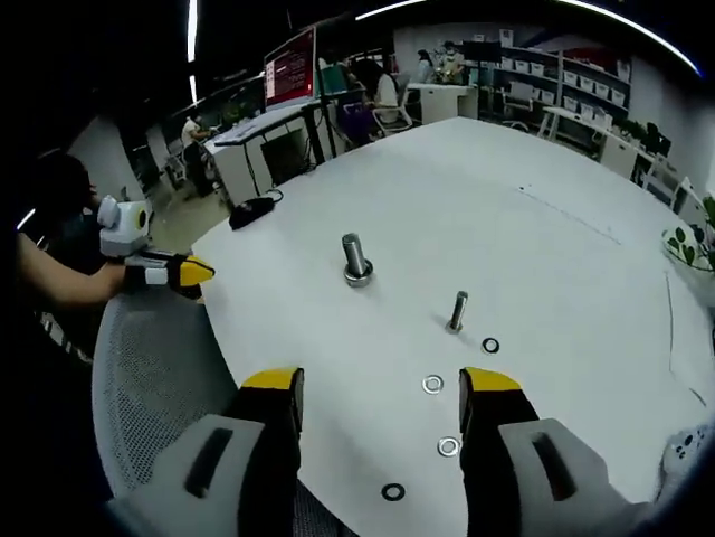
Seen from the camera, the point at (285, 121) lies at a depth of 50cm.
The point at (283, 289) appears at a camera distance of 30cm.
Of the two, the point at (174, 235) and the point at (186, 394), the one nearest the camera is the point at (186, 394).
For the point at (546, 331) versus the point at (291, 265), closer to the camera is the point at (546, 331).
